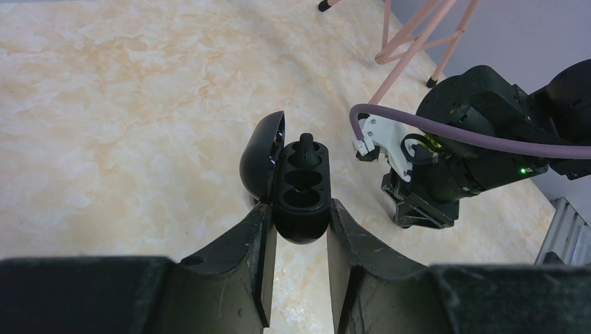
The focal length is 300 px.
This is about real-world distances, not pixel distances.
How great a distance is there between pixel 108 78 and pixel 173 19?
14.7 centimetres

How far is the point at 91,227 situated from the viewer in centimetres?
27.9

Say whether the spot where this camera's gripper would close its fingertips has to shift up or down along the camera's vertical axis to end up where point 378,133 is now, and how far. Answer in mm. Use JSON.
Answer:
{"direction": "up", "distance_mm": 55}

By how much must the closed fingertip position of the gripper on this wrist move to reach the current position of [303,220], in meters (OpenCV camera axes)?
(0.001, 0.001, -0.034)

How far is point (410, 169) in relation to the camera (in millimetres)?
333

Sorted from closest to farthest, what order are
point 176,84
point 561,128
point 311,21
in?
point 561,128, point 176,84, point 311,21

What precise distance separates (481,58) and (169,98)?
2.322ft

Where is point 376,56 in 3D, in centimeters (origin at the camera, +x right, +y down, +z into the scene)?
(14.7, -21.3, 57.9)

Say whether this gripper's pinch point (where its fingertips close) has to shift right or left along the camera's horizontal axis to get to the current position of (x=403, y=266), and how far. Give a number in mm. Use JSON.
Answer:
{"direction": "right", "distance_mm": 24}

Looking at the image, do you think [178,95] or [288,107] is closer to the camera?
[178,95]

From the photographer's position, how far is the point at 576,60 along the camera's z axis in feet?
1.975

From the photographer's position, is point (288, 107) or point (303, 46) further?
point (303, 46)

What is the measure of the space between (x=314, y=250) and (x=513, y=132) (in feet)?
0.788

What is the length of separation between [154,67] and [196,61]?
59 millimetres

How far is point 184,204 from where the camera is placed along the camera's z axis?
326mm

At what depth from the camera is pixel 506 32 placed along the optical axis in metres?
0.660

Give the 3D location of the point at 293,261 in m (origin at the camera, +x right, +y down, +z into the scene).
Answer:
(-0.008, 0.110, 0.352)

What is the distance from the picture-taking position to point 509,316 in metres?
0.030

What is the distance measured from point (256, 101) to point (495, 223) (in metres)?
0.489

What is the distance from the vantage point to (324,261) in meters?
0.369

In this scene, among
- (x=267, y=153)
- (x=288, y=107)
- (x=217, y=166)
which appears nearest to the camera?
(x=267, y=153)

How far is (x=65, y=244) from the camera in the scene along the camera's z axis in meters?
0.265

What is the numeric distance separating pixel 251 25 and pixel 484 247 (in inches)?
21.63

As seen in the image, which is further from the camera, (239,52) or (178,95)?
(239,52)

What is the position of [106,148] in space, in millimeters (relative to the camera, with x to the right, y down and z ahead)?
(-206, -20, 317)

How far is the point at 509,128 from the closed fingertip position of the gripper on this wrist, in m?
0.200

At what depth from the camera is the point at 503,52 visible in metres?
0.679
